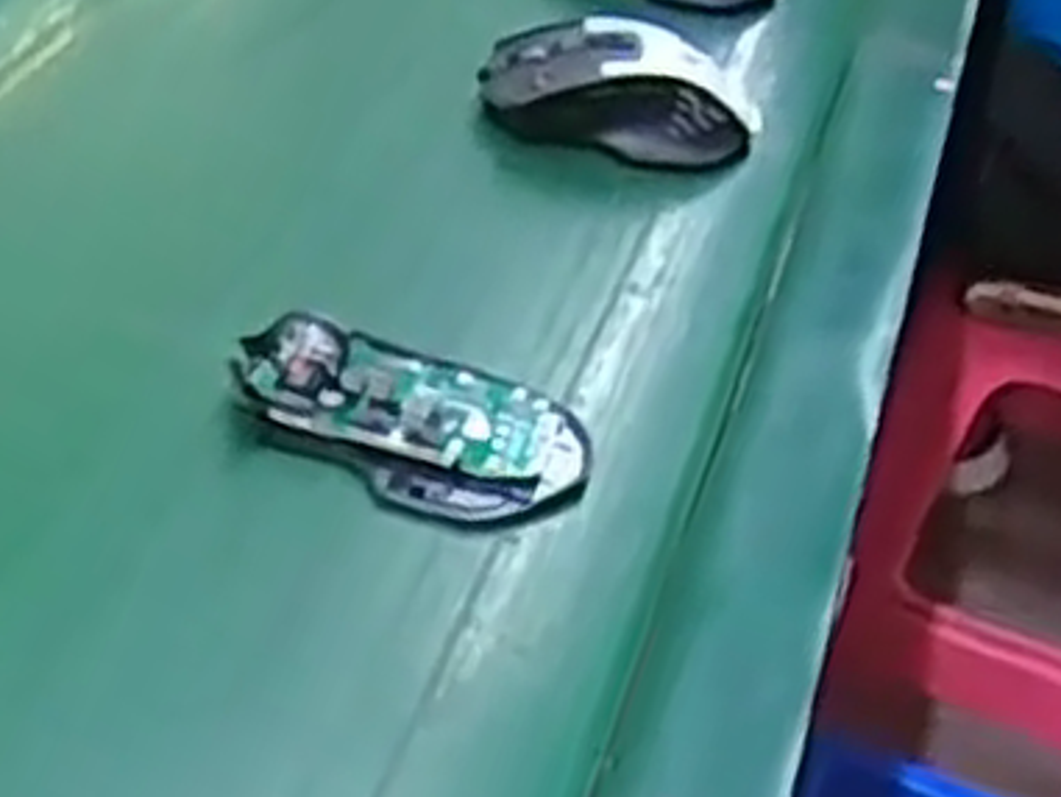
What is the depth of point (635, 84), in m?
0.767
